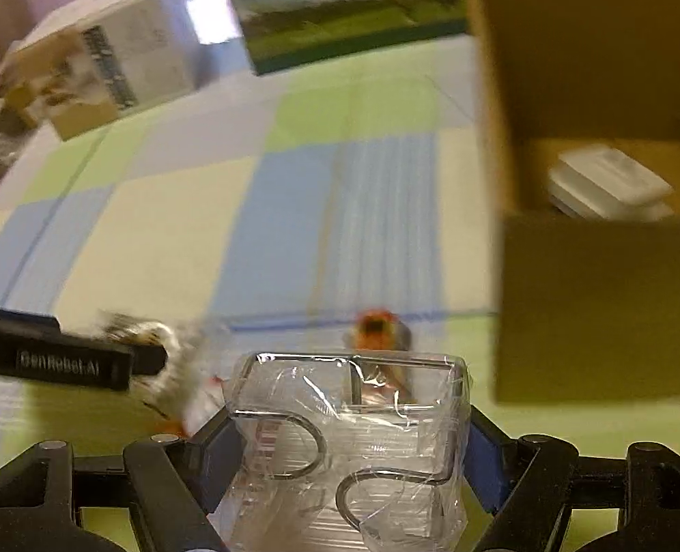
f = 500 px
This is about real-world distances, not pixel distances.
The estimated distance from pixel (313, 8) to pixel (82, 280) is 32.7 cm.
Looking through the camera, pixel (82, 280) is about 36.2 cm away.
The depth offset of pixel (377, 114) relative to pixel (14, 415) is 12.0 cm.
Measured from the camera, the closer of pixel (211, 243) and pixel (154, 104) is pixel (211, 243).
